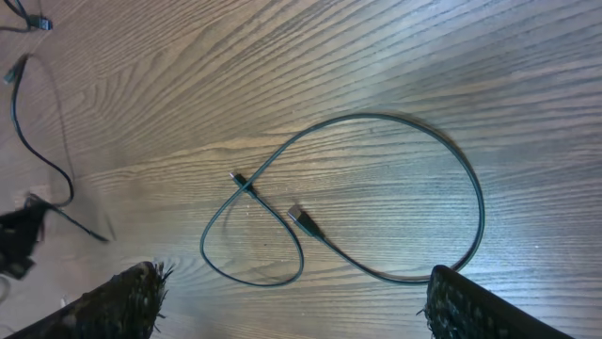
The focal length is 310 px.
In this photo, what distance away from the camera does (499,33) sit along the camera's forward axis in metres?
0.210

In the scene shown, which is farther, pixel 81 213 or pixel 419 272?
pixel 81 213

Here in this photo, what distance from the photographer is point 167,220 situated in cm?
46.2

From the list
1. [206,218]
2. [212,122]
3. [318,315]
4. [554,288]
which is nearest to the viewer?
[554,288]

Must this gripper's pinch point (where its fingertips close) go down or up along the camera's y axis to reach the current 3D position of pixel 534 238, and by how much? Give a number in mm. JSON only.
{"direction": "down", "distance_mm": 23}

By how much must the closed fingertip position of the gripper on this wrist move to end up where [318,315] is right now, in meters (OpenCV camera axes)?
(0.026, 0.154, 0.294)

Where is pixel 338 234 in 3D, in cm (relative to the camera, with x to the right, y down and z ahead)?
(4.3, 7.2, 33.1)

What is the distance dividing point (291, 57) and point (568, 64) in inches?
8.13

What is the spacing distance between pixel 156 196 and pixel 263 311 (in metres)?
0.230

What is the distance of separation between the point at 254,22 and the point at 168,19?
0.111m

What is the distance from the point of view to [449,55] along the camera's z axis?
22.8 centimetres

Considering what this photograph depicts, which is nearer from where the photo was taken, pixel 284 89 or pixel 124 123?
pixel 284 89

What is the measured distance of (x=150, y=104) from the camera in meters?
0.391

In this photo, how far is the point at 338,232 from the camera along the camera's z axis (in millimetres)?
329

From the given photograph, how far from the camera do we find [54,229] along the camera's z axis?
0.665 meters

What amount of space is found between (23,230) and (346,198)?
46.4cm

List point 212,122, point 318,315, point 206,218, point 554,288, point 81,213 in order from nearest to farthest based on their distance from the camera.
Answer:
point 554,288 < point 212,122 < point 318,315 < point 206,218 < point 81,213

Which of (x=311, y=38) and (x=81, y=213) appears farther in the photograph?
(x=81, y=213)

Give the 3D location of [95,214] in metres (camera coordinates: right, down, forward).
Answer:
(-0.373, 0.085, 0.557)

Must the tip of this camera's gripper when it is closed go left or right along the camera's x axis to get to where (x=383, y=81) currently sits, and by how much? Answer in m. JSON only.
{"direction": "right", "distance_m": 0.071}

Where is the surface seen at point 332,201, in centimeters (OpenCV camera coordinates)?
(3.6, 3.4, 31.9)

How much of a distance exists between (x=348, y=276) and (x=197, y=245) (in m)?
0.232

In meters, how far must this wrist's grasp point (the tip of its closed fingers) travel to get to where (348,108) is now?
0.208

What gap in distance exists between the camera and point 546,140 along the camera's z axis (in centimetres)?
21.9

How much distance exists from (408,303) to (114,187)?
46.7 centimetres

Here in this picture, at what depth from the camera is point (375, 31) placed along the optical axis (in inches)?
9.63

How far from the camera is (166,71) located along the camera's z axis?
358 millimetres
